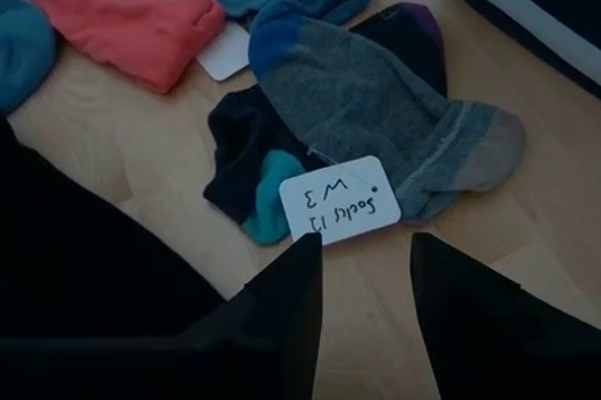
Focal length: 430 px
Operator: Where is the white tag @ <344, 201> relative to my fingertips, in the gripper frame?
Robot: Left: 0.1 in / down: 1.1 in / forward: 3.5 in.
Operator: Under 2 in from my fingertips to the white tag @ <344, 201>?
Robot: Nope.
